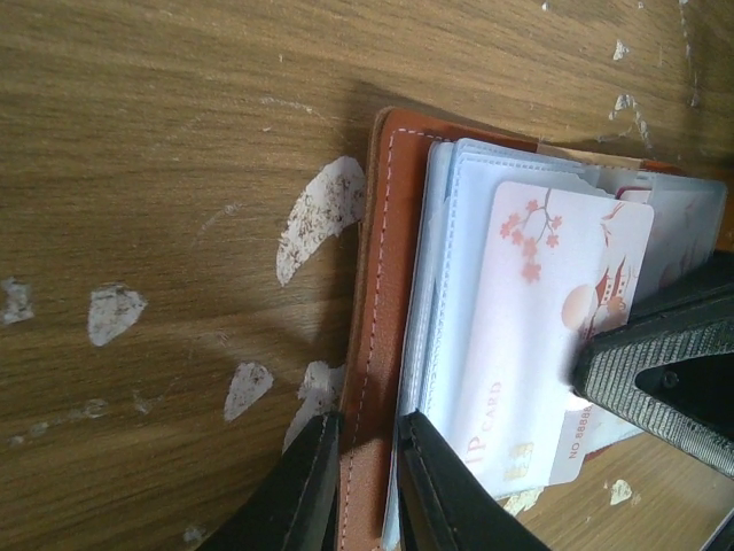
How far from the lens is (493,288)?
0.331ft

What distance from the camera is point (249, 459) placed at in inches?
3.42

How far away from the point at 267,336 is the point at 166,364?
1.8cm

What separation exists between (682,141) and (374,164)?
0.156m

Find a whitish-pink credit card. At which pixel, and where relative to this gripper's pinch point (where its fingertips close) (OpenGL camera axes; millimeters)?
(539, 333), offset (43, 21, -18)

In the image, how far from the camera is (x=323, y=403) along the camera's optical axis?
95 millimetres

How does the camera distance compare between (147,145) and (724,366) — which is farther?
(724,366)

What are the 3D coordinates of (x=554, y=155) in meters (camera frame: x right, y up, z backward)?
(0.053, 0.035, -0.125)

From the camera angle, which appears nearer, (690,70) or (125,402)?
(125,402)

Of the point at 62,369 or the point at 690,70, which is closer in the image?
the point at 62,369

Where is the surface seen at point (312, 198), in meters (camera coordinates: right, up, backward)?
(-0.010, 0.015, -0.083)

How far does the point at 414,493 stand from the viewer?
0.252 ft

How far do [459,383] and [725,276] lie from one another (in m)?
0.106

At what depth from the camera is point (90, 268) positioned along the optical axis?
6.4cm

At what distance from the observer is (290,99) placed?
7.7 centimetres

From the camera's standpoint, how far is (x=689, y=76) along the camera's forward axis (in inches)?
6.61

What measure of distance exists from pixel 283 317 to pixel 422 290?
29 mm

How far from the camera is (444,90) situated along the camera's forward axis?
97 millimetres
